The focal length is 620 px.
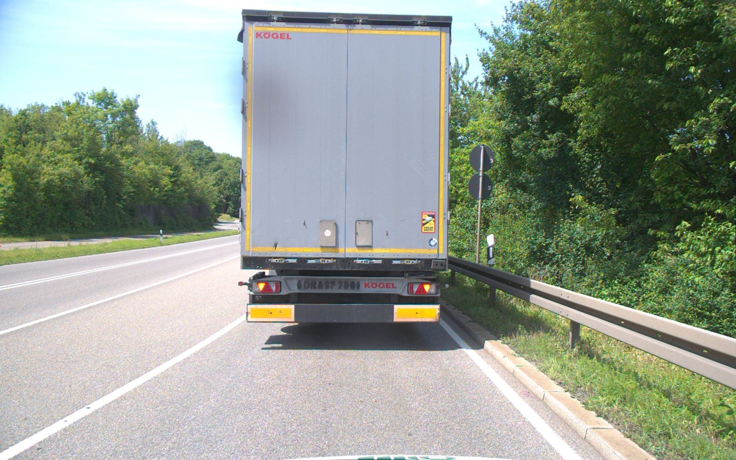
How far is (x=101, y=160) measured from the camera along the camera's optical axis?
5343 centimetres

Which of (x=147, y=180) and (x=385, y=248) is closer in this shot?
(x=385, y=248)

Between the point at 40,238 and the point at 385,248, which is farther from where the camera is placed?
the point at 40,238

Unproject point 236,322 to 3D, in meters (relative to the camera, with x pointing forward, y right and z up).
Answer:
(9.63, -2.14, -1.43)

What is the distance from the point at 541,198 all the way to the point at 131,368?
1152 centimetres

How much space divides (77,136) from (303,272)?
50.0 m

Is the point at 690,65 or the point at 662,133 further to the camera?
the point at 662,133

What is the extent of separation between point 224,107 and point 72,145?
52.0 m

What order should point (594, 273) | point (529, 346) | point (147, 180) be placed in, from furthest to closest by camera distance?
point (147, 180) → point (594, 273) → point (529, 346)

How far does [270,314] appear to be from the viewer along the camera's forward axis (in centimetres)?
759

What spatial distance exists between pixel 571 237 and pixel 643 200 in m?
2.05

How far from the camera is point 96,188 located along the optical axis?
171ft

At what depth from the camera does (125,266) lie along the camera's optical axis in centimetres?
2130

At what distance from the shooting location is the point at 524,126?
48.0ft

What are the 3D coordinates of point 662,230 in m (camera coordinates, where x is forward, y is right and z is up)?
(10.49, 4.89, -0.07)

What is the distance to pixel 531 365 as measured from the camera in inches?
255

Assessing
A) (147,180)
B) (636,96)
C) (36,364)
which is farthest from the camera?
(147,180)

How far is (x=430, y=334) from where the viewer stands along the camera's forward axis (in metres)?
7.91

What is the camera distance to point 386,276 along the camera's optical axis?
923 cm

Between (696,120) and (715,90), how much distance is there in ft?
1.67

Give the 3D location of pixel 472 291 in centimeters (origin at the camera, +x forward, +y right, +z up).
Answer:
(1315, 208, -132)

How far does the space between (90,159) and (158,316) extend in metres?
46.7

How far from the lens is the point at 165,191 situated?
262 feet
